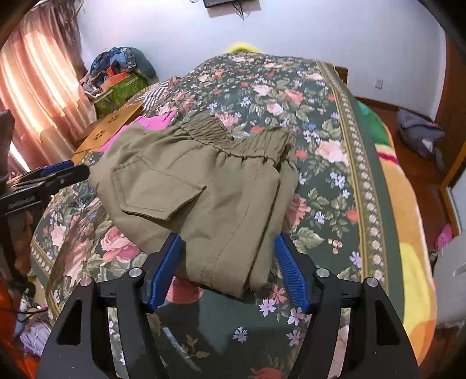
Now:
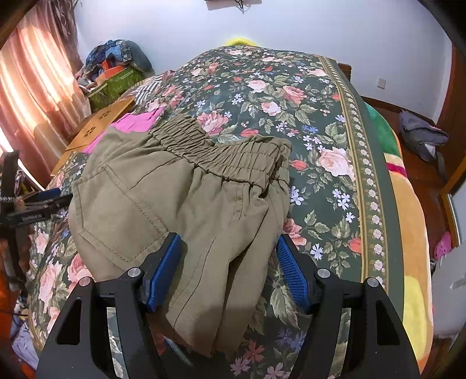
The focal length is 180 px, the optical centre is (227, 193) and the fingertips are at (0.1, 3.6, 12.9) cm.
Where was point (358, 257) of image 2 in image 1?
[356, 225]
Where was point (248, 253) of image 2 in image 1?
[270, 210]
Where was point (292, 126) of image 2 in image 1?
[294, 123]
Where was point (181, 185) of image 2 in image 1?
[209, 167]
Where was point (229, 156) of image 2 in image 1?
[247, 144]
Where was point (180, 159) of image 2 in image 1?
[206, 145]
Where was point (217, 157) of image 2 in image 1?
[237, 145]
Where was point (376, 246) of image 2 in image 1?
[371, 216]
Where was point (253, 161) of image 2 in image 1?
[267, 143]
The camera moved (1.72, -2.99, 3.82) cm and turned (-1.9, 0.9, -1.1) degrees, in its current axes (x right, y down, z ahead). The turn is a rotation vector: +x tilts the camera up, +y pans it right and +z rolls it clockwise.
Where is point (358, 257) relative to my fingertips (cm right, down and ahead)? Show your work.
Match in image 1: (356, 225)
Lens distortion: too large to triangulate
Estimated depth ≈ 13.6 cm
Right of the camera ≈ 13.1 cm
Down from the camera ≈ 6.4 cm
Offset = (right, down, depth) - fingertips = (13.1, 6.4, 13.6) - (0.1, 3.6, 12.9) = (13.0, 2.8, 0.7) cm
Would closing now pinch that exact spot? no
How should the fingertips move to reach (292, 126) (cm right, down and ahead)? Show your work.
Match in image 1: (294, 123)
Lens distortion: too large to triangulate
Estimated depth ≈ 25.8 cm
Right of the camera ≈ 10.3 cm
Down from the camera ≈ -10.6 cm
Offset = (right, down, depth) - fingertips = (10.3, -10.6, 25.8) - (0.1, 3.6, 12.9) = (10.2, -14.2, 12.9) cm
Would closing now pinch that exact spot? no
